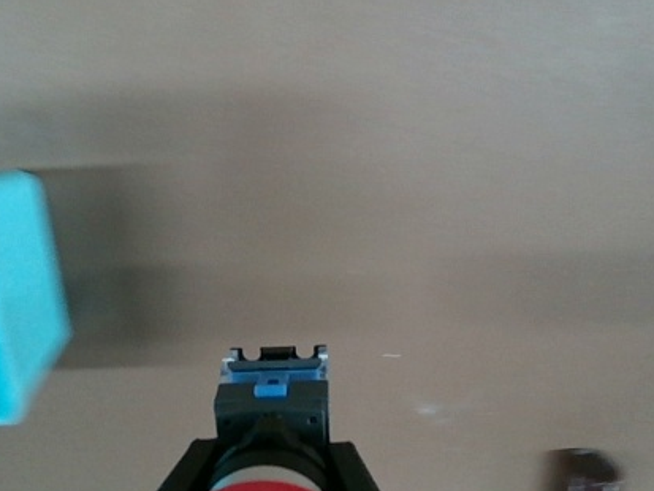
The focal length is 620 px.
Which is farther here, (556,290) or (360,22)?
(556,290)

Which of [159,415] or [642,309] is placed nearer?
[642,309]

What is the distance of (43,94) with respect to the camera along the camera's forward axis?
0.966 feet

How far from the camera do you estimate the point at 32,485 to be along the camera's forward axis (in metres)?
0.359

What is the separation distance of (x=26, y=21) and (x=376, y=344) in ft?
0.775

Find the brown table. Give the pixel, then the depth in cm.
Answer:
(467,92), 29.3 cm

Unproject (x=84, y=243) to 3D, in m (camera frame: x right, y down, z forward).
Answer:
(-0.126, -0.001, 0.316)

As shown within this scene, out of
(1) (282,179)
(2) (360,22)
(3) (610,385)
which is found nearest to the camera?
(2) (360,22)

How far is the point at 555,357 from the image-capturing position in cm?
33.1

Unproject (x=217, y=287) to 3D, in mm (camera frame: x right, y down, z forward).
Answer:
(-58, 22, 322)

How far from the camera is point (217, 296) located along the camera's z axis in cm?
32.4

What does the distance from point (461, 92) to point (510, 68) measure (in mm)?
25

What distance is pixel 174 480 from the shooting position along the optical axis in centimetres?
13.7

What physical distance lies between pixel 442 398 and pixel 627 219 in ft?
0.439

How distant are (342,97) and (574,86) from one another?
0.109 meters

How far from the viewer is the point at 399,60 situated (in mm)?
289

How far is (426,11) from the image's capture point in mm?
282

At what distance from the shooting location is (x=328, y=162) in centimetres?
30.3

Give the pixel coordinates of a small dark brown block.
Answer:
(583,490)
